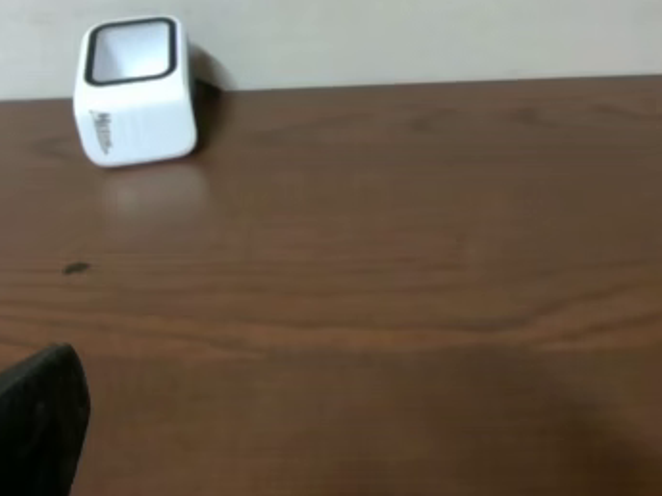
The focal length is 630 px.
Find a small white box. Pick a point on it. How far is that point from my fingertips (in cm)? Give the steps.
Where the fingertips would meet: pixel (387, 395), depth ≈ 9.5 cm
Small white box: pixel (135, 79), depth ≈ 48.0 cm
Forward = object depth − fingertip depth = 48.0 − 9.5 = 38.5 cm
Right of the fingertips ≈ -19.5 cm
Down from the fingertips ≈ -10.2 cm
Distance = √(forward² + right² + down²) = √(38.5² + (-19.5)² + (-10.2)²) = 44.3 cm
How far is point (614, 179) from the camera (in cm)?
44.4
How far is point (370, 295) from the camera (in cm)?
35.6
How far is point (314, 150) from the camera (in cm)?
50.6
